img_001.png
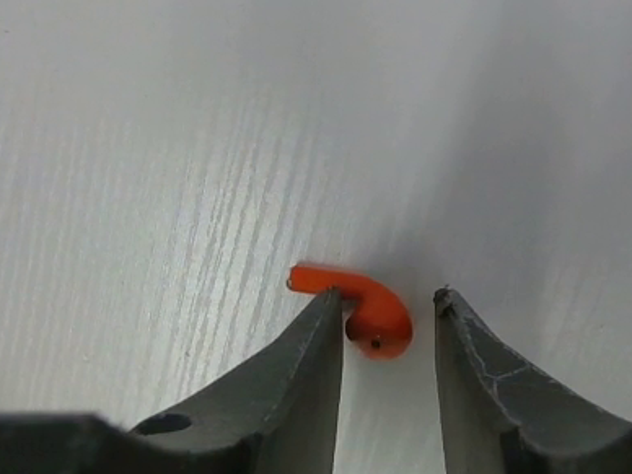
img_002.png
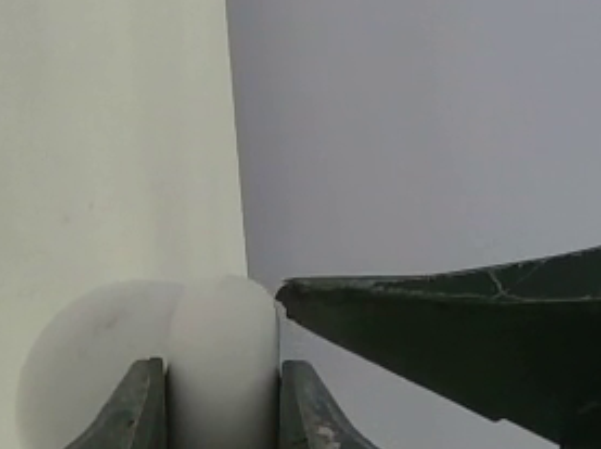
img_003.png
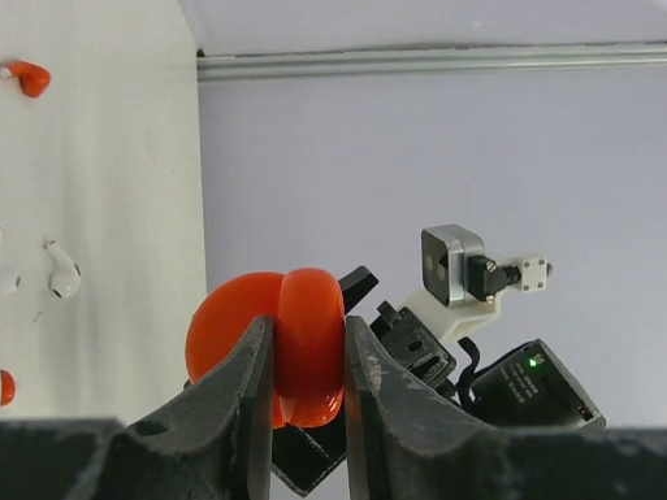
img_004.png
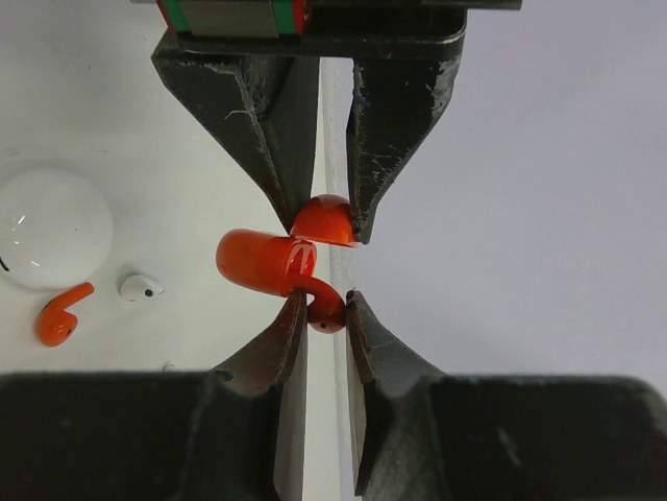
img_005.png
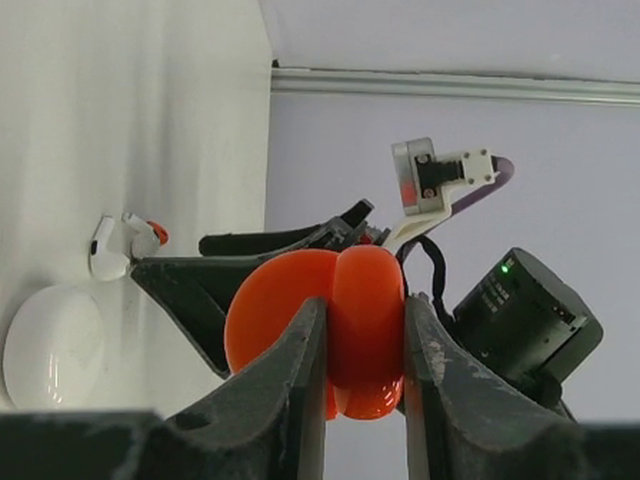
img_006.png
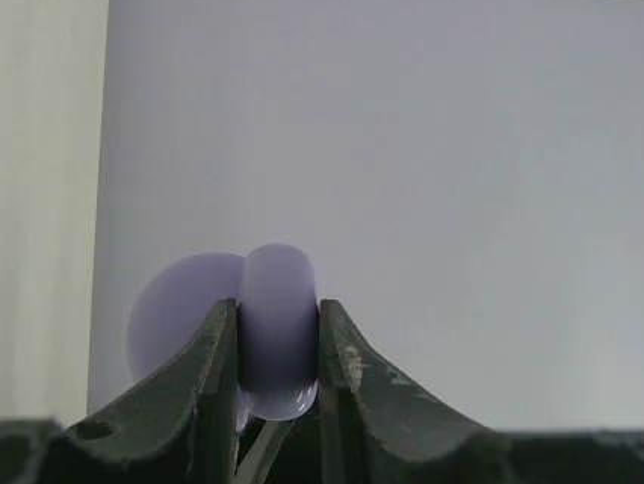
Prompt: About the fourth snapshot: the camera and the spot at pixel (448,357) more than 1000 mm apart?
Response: No

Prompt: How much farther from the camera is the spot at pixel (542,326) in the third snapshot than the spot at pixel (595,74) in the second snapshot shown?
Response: 201 mm

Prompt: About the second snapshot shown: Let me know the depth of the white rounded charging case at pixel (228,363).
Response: 136 mm

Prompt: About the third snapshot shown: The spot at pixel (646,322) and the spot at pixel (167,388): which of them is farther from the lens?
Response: The spot at pixel (646,322)

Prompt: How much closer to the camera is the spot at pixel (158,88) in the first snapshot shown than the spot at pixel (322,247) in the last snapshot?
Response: 649 mm

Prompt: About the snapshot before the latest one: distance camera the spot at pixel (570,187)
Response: 879 mm

